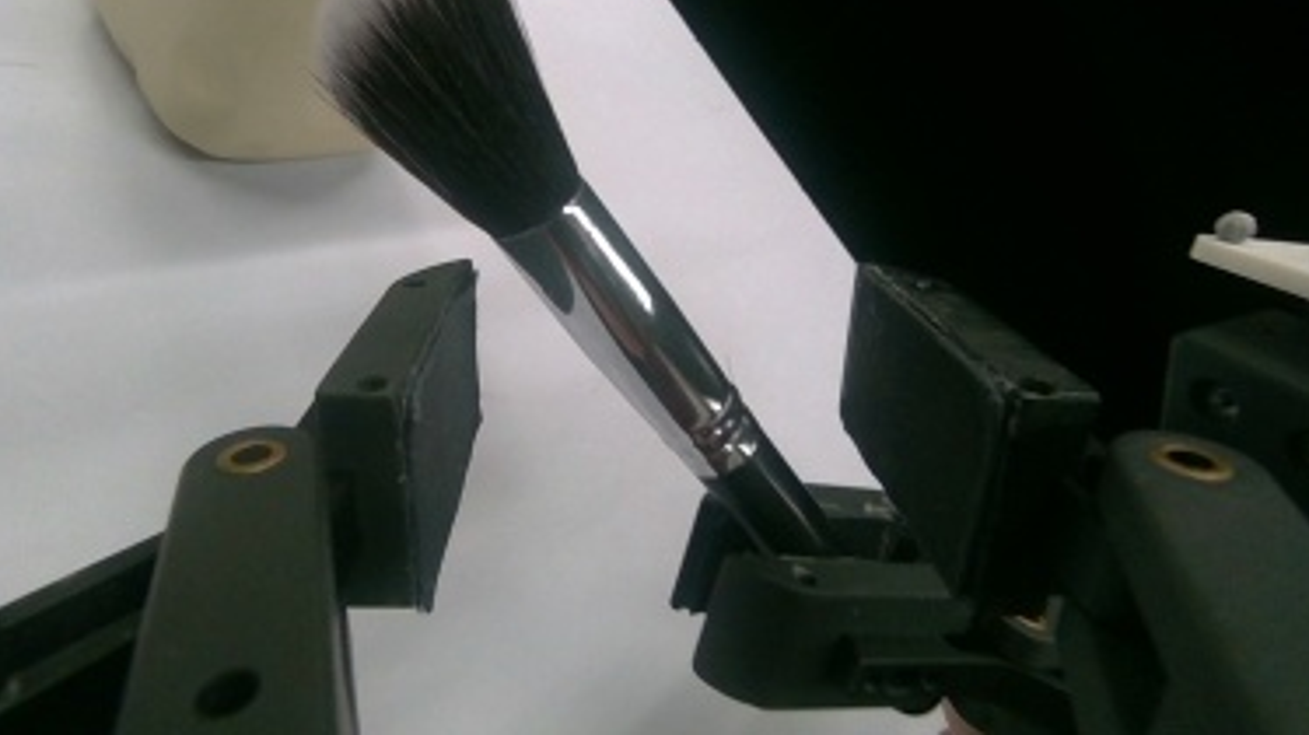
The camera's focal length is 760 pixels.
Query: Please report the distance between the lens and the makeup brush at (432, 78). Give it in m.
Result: The depth is 0.081 m.
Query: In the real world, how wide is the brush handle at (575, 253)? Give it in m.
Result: I'd estimate 0.012 m.
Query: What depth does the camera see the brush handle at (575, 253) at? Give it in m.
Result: 0.094 m.
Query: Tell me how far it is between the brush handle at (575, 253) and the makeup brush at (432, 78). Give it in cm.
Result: About 2.7 cm.
